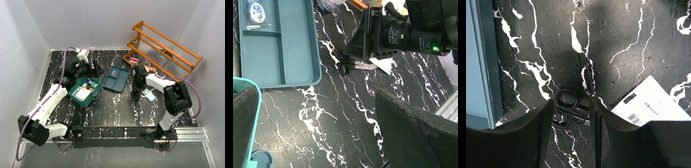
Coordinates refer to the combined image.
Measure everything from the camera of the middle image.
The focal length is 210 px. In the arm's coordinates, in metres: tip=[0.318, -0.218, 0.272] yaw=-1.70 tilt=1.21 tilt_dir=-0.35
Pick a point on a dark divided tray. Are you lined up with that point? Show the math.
Dark divided tray: at (295, 33)
Going straight down, the gripper lands at: (244, 111)
Gap right in the picture: about 0.087 m
Gap up in the picture: about 0.167 m
Picture right, in the arm's axes = (cos(yaw), sin(yaw)) = (cos(-1.70), sin(-1.70)) = (-0.129, -0.992)
Picture up, in the arm's axes = (-sin(yaw), cos(yaw)) = (0.992, -0.129)
Move = gap right * picture right + gap up * picture up = 0.087 * (-0.129, -0.992) + 0.167 * (0.992, -0.129) = (0.154, -0.108) m
Goal = tip + move = (0.318, -0.218) + (0.154, -0.108) = (0.472, -0.326) m
Distance to move = sqrt(0.154^2 + (-0.108)^2) = 0.188 m
Lined up (within 0.02 m)? 0.188 >= 0.02, so no
